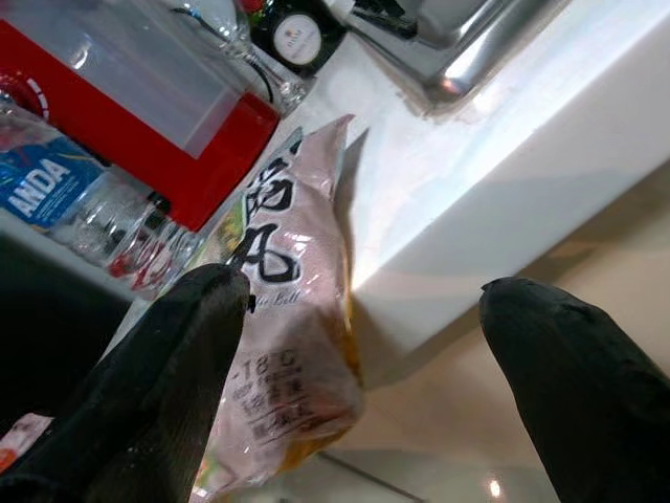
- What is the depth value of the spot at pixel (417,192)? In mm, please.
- 137mm
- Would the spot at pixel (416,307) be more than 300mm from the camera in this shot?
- no
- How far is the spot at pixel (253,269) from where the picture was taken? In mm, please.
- 142mm
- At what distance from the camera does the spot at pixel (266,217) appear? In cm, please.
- 15.6cm
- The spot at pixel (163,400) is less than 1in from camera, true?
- no
